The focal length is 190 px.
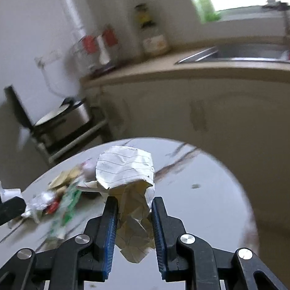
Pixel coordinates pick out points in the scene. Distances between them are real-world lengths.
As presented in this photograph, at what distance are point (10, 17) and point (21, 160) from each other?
92.8 cm

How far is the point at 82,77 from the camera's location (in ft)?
3.855

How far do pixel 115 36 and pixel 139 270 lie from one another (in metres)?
1.341

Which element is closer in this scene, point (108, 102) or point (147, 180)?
point (147, 180)

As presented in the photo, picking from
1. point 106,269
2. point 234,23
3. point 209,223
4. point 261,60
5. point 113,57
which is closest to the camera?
point 106,269

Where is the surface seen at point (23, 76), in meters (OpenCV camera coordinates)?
(-0.717, -0.426, 0.922)

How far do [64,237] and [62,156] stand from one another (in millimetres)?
722

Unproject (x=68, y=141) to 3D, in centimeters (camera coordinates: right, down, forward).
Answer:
(-39.7, -2.0, 94.0)

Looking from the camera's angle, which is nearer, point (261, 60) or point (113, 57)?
point (261, 60)

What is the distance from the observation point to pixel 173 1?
925mm

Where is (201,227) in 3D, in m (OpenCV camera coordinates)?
(0.076, 0.107, 0.225)

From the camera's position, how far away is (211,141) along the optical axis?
0.720 meters

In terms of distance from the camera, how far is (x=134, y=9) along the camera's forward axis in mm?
1061

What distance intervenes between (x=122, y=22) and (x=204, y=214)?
125.4 cm

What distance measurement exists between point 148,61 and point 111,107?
0.360m

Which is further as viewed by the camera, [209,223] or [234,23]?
[234,23]

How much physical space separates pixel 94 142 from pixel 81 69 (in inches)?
20.59

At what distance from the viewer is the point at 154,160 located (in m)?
0.384

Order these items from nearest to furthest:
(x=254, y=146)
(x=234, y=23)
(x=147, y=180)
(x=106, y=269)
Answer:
(x=106, y=269)
(x=147, y=180)
(x=254, y=146)
(x=234, y=23)

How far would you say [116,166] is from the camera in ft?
0.395

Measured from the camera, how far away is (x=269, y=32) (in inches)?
27.40

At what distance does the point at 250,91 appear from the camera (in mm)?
494

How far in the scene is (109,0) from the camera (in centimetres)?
99.8
